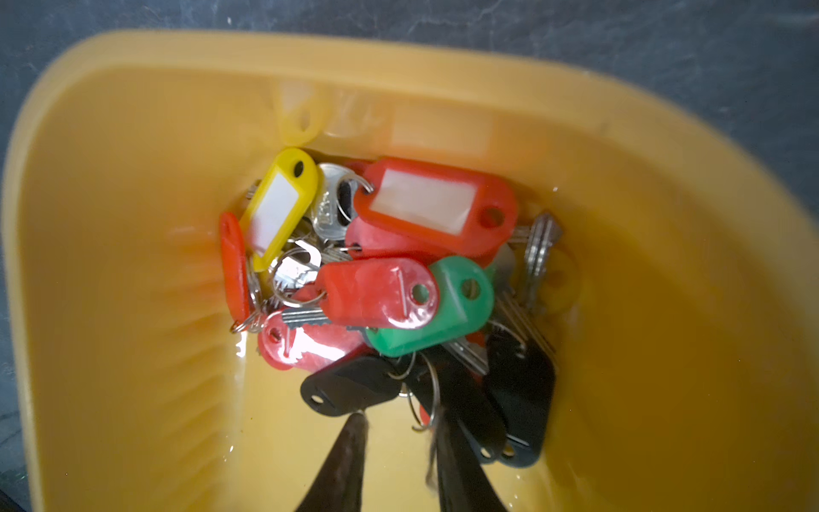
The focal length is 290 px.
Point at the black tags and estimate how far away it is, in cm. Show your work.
Location: (354, 386)
Edges: (304, 402), (396, 369)
Size in the image = sqrt((396 - 304)^2 + (402 - 369)^2) = 98 px
Real size ≈ 3.8 cm
Depth = focal length * real size / size in the image = 290 * 3.8 / 98 = 11.2 cm
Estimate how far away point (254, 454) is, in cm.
15.1
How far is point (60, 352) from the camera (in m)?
0.090
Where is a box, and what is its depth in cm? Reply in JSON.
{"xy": [132, 58], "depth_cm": 5.3}
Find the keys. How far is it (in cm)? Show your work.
Location: (386, 287)
Edges: (360, 260), (360, 326)
Size in the image = 326 - 260 = 66 px
Real size ≈ 2.1 cm
Depth = focal length * real size / size in the image = 290 * 2.1 / 66 = 9.2 cm
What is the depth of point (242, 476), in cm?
15.5
